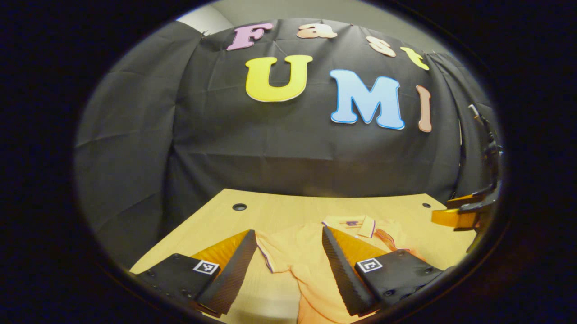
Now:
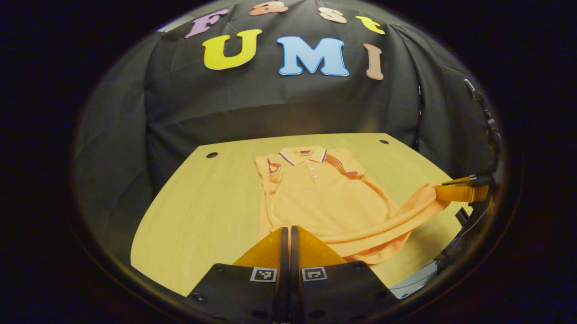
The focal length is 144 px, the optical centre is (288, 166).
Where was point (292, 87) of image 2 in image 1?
[343, 140]
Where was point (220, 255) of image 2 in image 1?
out of view
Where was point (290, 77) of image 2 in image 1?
[341, 126]
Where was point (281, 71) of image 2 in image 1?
[333, 116]
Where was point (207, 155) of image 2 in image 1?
[234, 206]
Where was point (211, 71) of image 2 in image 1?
[253, 101]
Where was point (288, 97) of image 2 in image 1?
[337, 152]
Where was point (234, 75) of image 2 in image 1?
[278, 112]
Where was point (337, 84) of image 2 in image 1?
[390, 140]
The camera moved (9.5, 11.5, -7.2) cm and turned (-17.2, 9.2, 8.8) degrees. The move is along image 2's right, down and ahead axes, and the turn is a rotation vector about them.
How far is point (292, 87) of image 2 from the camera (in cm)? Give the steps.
In image 1: (343, 140)
Lens distortion: too large to triangulate
Estimated depth ≈ 61.6 cm
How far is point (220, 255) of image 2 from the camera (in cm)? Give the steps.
In image 1: out of view, so can't triangulate
Estimated depth ≈ 19.9 cm
